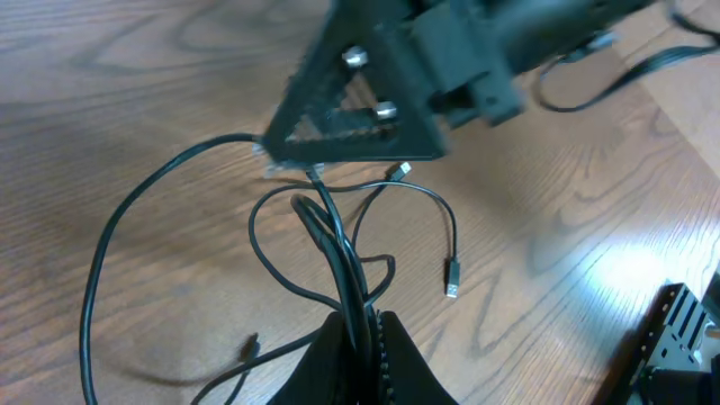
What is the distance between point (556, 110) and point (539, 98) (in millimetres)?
39

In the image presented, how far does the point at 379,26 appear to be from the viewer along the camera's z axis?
0.115m

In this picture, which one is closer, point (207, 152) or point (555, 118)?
point (207, 152)

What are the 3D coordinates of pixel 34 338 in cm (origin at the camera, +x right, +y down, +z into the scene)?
(-24.7, 10.2, 27.2)

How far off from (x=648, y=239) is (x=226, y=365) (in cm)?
65.3

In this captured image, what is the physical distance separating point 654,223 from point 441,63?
2.241 ft

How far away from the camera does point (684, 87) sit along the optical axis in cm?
72.9

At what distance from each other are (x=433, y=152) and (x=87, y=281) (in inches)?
12.27

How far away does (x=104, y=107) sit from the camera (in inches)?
13.74

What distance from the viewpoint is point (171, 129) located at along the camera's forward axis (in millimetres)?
366

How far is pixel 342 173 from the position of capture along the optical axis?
0.421m

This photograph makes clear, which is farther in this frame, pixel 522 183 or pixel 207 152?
pixel 522 183

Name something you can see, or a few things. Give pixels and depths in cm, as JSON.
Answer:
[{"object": "small plug", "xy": [452, 280], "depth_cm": 42.1}]

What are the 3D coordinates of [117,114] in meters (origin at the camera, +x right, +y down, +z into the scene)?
(-0.238, -0.086, 0.351)

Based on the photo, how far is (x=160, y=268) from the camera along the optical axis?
1.047 ft

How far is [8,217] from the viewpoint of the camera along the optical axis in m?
0.292

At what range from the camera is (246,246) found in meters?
0.354

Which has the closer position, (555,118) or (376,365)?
(376,365)
